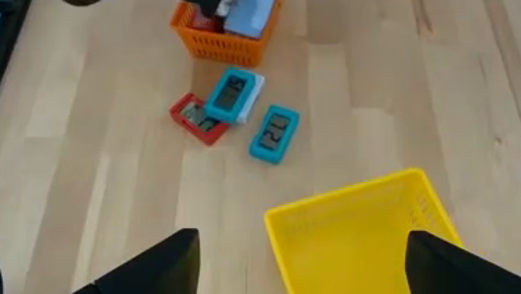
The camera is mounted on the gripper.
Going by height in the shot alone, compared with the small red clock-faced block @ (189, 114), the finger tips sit lower.
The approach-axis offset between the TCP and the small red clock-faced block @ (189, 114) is 40.5 centimeters.
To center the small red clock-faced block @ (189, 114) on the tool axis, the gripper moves 9.1 centimeters to the left and 6.0 centimeters down.
